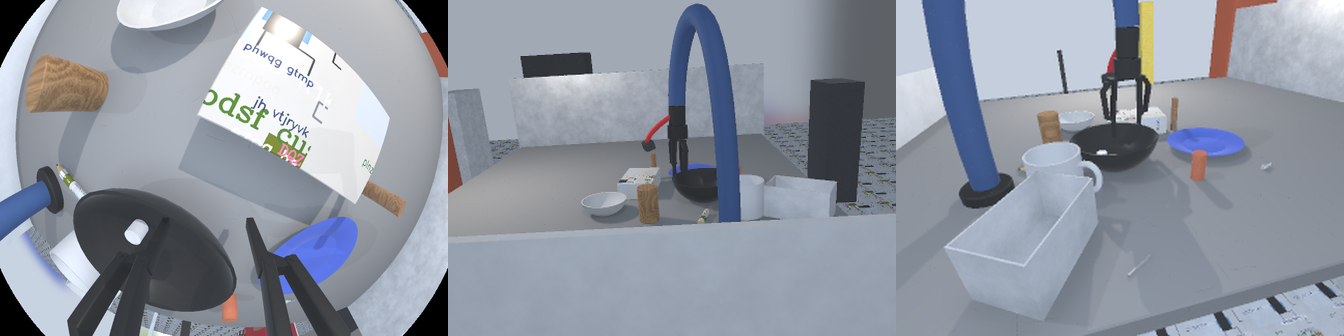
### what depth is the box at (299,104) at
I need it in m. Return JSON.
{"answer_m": 0.084}

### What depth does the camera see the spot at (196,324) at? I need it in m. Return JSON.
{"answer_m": 1.493}

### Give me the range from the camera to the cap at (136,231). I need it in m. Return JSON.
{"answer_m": 0.136}

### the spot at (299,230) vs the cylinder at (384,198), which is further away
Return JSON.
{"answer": "spot at (299,230)"}

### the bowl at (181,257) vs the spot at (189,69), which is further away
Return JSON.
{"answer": "bowl at (181,257)"}

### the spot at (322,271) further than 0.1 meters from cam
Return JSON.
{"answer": true}

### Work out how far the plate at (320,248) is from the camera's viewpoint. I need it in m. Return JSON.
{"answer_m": 0.173}

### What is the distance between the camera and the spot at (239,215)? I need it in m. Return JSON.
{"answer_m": 0.158}

